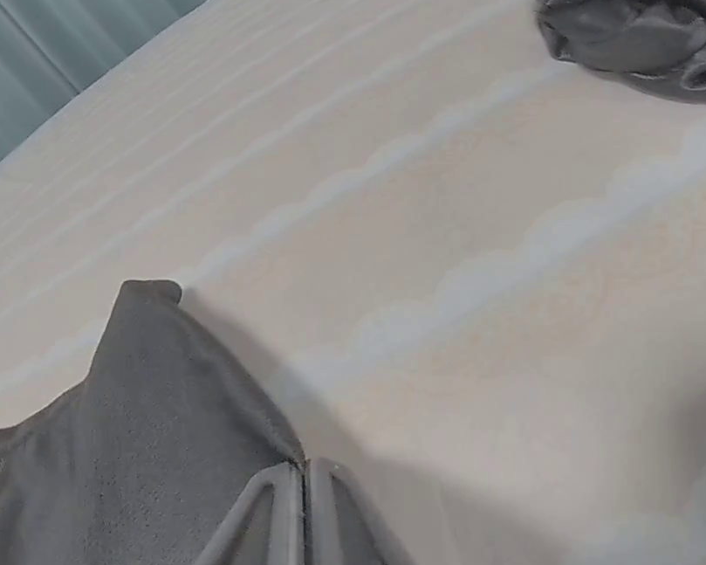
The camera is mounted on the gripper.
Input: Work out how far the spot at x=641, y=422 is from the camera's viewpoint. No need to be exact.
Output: 9 cm
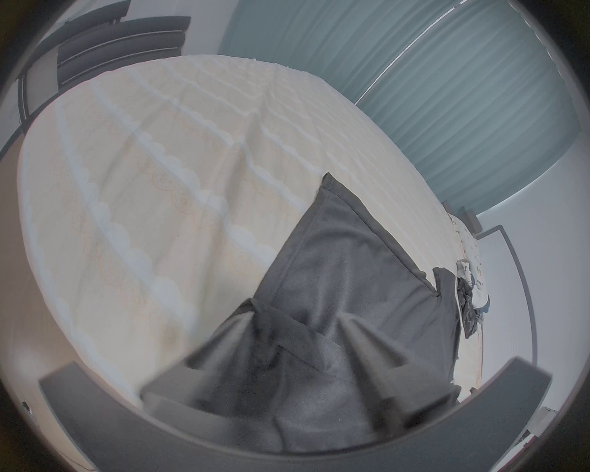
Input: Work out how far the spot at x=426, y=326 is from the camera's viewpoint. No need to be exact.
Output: 21 cm
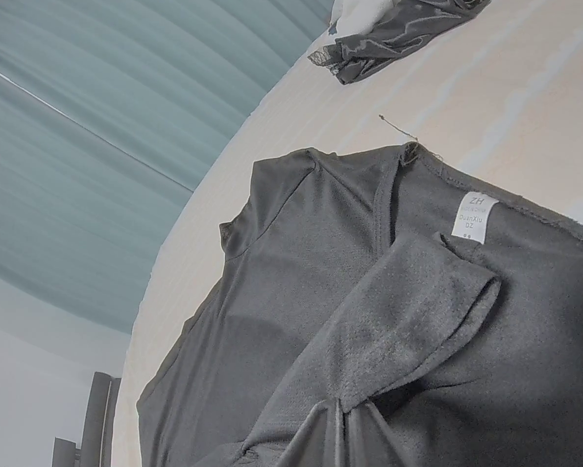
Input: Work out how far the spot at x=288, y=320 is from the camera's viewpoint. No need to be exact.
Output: 18 cm
